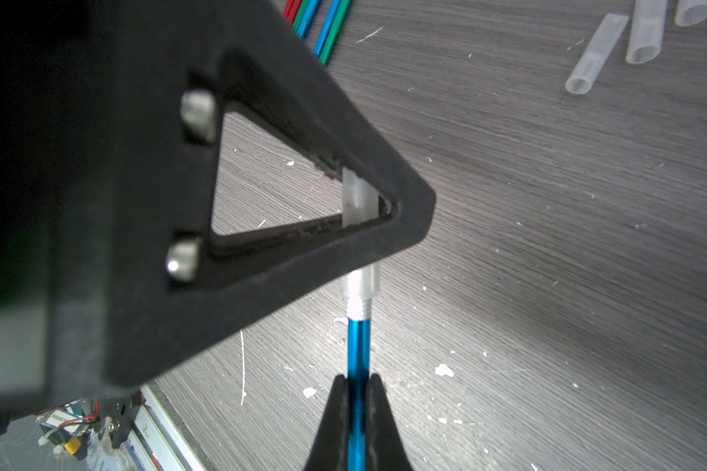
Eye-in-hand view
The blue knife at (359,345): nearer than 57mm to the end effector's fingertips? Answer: Yes
